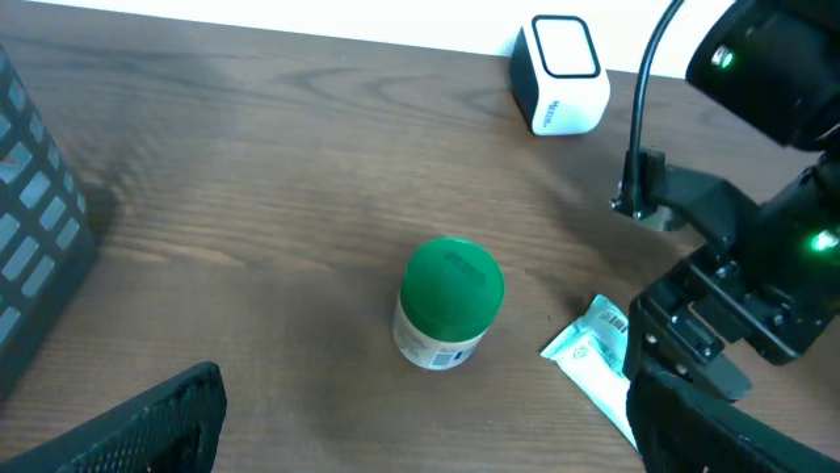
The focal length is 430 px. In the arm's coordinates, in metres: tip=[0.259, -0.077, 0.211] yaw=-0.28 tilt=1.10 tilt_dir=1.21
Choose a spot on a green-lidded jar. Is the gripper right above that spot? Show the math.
Green-lidded jar: pixel (450, 297)
Where the gripper would land: below the image
Offset right in the image ≈ 0.039 m
Offset up in the image ≈ 0.099 m
Image right, in the arm's axes = (cos(yaw), sin(yaw)) = (cos(-0.28), sin(-0.28)) = (0.961, -0.276)
Image up, in the arm's axes = (-sin(yaw), cos(yaw)) = (0.276, 0.961)
Move = offset right × image right + offset up × image up = 0.039 × (0.961, -0.276) + 0.099 × (0.276, 0.961) = (0.065, 0.084) m
Goal = tip + move = (0.259, -0.077) + (0.065, 0.084) = (0.324, 0.007) m
Length of the move = √(0.065² + 0.084²) = 0.106 m
Lined up (within 0.02 m)? 0.106 ≥ 0.02, so no
